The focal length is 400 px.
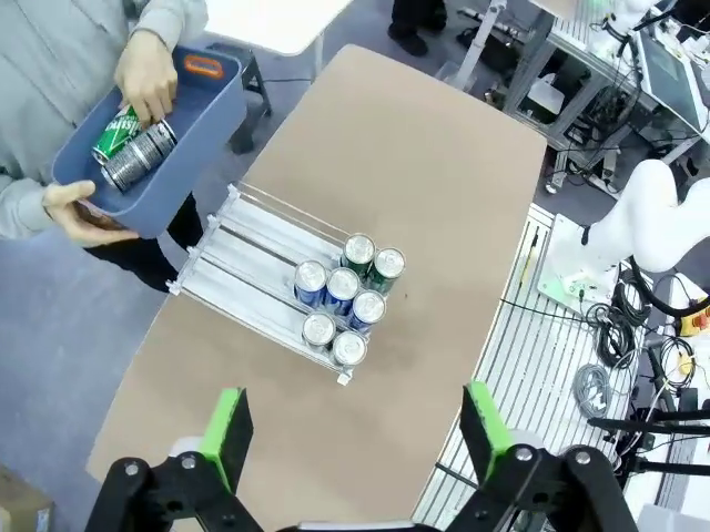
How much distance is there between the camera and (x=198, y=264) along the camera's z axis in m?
0.735

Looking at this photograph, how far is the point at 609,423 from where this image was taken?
74.0 cm

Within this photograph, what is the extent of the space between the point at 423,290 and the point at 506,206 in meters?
0.293

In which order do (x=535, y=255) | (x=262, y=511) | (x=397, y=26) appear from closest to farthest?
1. (x=262, y=511)
2. (x=535, y=255)
3. (x=397, y=26)

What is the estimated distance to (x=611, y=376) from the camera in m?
0.902

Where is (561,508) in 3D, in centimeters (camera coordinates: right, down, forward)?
(5.8, 6.8, 8.8)

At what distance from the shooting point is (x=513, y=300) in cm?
93.7

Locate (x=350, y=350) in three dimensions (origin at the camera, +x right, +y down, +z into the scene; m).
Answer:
(-0.010, 0.126, 0.604)

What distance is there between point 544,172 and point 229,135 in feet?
6.097

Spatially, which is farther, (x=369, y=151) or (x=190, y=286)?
(x=369, y=151)

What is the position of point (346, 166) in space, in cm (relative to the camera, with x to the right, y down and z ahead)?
(-2.1, -21.9, 84.3)

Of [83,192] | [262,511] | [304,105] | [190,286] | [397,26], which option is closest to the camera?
[83,192]

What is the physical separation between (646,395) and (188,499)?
1210mm

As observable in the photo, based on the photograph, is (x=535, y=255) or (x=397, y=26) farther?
(x=397, y=26)

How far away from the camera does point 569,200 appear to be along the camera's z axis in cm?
193.9

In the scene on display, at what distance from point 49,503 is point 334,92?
2.000 m

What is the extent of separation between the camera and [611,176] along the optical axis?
6.341 feet

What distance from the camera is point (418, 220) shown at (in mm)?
824

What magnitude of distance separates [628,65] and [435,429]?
5.576 ft

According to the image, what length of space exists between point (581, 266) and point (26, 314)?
2241mm

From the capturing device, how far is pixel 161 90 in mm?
475

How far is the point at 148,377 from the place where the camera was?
66.7cm

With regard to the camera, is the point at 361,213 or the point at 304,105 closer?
the point at 361,213
